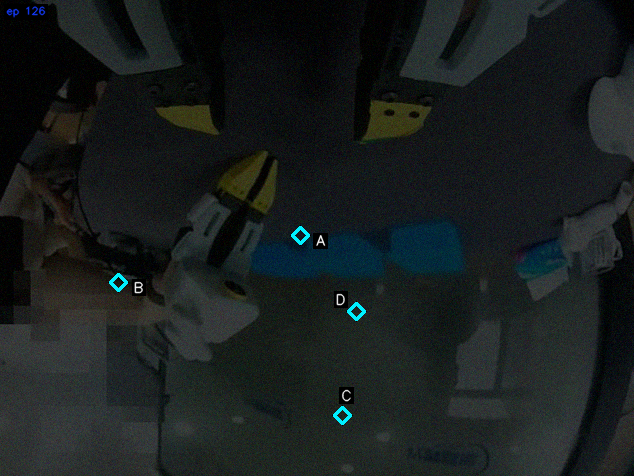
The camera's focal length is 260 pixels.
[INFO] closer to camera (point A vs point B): Point B
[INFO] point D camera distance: 72 centimetres
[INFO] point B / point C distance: 68 centimetres
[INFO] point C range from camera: 63 centimetres
